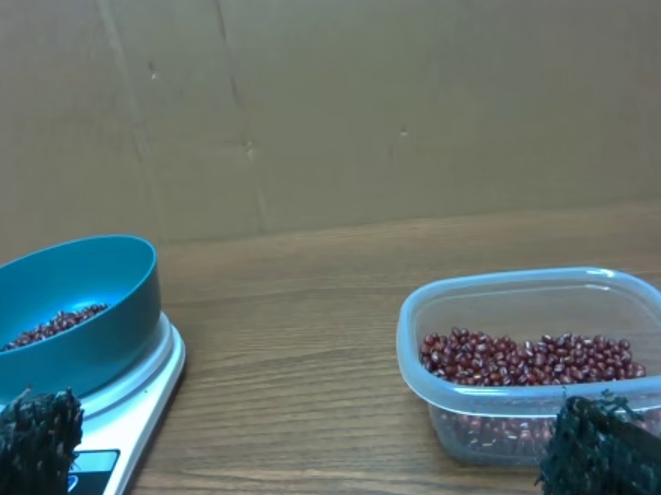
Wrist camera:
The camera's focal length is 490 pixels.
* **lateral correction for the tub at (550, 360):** right
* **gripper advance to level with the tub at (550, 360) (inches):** 7.5
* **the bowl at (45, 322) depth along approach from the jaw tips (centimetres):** 29.0
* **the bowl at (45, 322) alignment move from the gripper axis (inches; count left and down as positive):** [9.7, 6.9]
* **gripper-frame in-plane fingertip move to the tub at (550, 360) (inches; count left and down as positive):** [-6.0, 5.3]
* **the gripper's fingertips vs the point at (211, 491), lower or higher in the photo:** higher
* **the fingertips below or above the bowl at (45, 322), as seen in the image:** below
